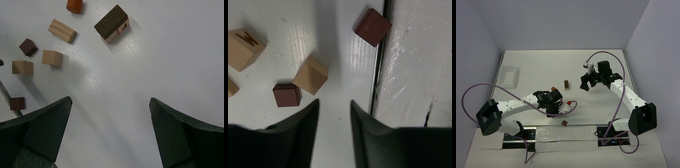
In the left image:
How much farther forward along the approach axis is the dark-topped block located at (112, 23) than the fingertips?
Roughly 16.5 centimeters
